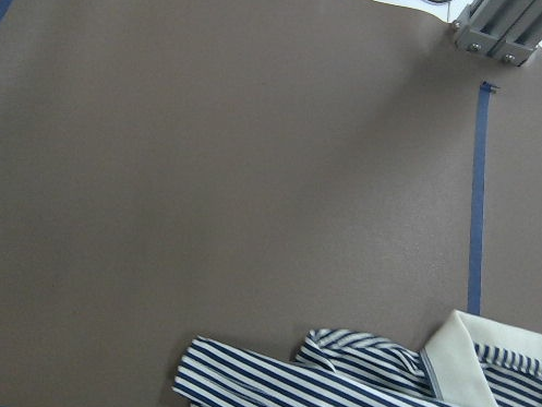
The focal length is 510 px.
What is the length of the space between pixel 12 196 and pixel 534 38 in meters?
0.433

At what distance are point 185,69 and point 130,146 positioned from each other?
3.24 inches

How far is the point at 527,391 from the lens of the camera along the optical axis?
0.340 meters

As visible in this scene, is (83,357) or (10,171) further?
(10,171)

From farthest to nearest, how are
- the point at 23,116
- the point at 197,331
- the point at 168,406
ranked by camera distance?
the point at 23,116 > the point at 197,331 > the point at 168,406

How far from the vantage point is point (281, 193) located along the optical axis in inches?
14.69

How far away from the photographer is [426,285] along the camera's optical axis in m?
0.364

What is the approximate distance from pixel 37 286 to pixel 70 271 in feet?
0.069

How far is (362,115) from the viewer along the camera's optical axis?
41.7 cm

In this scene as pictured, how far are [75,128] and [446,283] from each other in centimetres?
28.9

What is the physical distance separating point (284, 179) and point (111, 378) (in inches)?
7.08

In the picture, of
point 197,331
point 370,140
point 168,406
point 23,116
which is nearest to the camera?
point 168,406

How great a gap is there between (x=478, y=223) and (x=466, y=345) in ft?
0.329

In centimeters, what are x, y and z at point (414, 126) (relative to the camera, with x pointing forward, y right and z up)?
(42.3, 11.9, 6.4)

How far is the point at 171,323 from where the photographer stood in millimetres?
320

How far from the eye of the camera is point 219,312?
32.9 cm

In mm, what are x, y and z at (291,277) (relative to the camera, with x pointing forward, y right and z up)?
(347, 14, -51)

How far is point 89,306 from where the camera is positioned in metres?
0.315

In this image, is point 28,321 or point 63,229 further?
point 63,229

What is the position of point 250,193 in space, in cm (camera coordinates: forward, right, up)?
(36.8, -1.5, 0.7)

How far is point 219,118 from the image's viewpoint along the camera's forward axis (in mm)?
390

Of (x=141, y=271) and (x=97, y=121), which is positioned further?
(x=97, y=121)

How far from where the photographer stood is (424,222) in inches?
15.20
